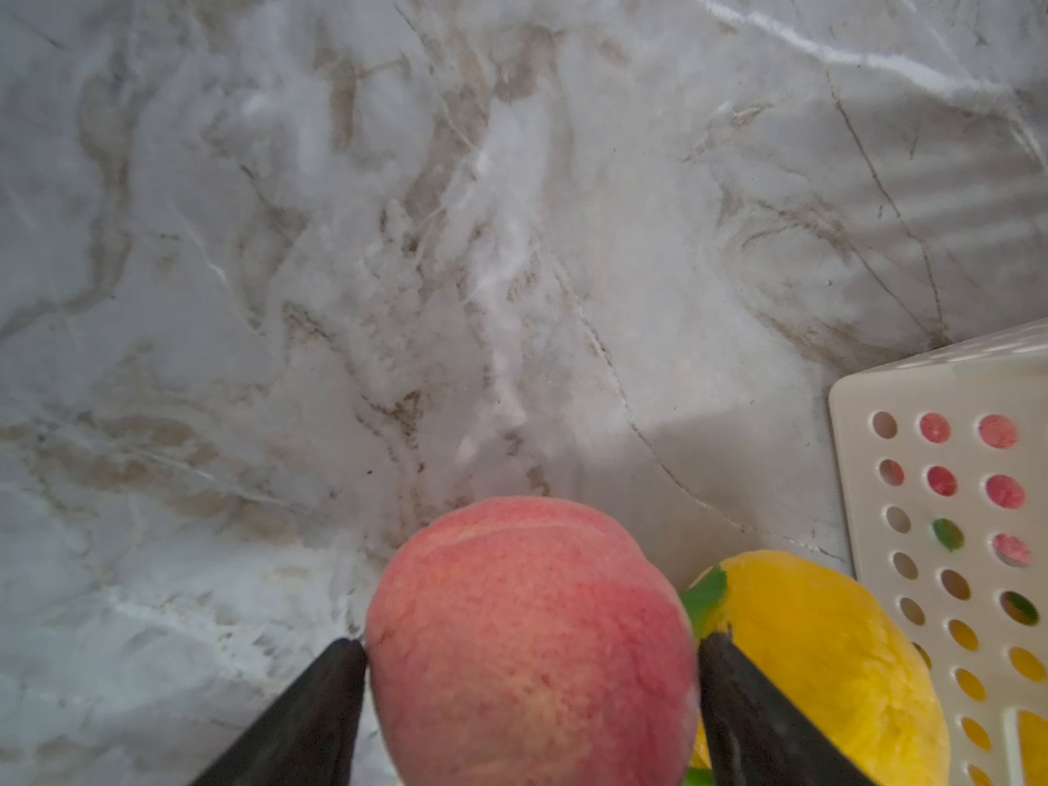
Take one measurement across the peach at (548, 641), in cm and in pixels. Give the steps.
Real size ≈ 6.1 cm
Edge pixels: (366, 641), (693, 641)
Size in the image = 693 − 366 = 327 px
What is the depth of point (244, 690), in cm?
11.8
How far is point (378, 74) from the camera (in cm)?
12.2
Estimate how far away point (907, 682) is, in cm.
9.9
